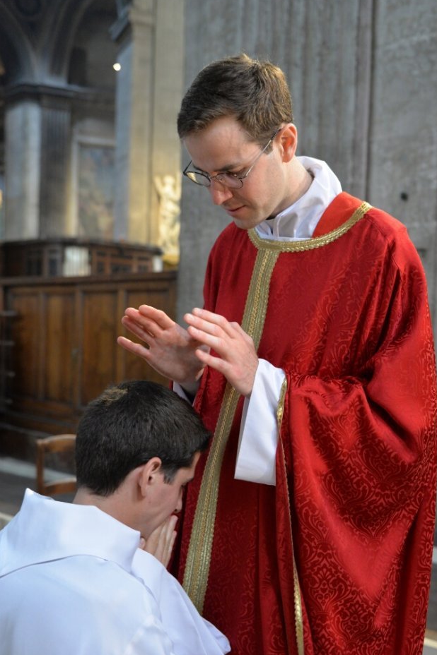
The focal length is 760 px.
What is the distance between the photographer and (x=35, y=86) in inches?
800

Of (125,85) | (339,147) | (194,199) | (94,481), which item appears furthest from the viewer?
(125,85)

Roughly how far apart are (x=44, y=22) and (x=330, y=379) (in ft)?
68.9

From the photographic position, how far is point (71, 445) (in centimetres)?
466

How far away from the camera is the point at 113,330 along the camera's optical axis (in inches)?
291

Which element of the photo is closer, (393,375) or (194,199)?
(393,375)

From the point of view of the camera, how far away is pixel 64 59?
2067 cm

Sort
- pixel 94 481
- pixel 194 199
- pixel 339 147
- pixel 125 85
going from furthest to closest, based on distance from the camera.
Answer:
pixel 125 85
pixel 194 199
pixel 339 147
pixel 94 481

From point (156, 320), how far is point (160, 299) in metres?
5.19

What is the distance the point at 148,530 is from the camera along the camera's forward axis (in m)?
1.57

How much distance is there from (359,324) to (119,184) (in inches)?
537

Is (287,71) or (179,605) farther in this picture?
(287,71)

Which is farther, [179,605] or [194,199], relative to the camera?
[194,199]

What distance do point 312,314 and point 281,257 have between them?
0.57 feet

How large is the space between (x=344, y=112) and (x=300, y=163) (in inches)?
148

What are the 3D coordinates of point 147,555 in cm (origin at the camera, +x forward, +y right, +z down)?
(157, -15, 48)

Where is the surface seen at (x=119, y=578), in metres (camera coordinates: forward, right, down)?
(1.30, -0.17, 0.44)

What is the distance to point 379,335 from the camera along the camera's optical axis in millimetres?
1665

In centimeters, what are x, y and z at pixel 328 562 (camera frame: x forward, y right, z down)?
(156, 23, 49)

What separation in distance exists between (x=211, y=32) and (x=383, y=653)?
5.62 metres

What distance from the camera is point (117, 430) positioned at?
4.91 feet

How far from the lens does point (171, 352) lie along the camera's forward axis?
1.71 m

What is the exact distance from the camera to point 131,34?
46.2 ft
